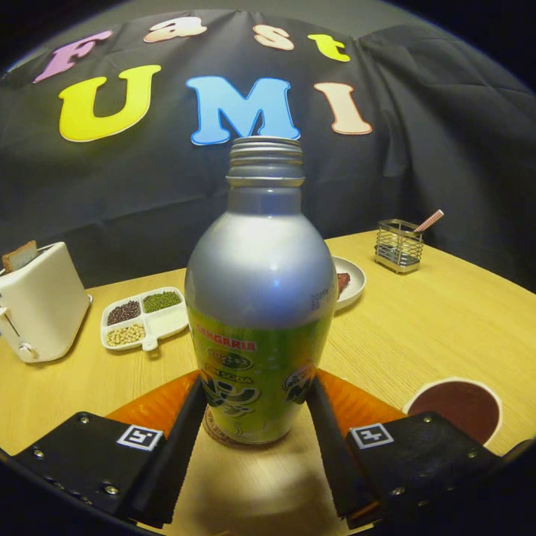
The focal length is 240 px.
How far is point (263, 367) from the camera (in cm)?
9.0
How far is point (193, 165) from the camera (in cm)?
55.3
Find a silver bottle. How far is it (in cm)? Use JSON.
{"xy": [262, 274], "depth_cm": 7.7}
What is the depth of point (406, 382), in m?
0.204
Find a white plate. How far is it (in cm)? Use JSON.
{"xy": [345, 266], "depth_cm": 44.0}
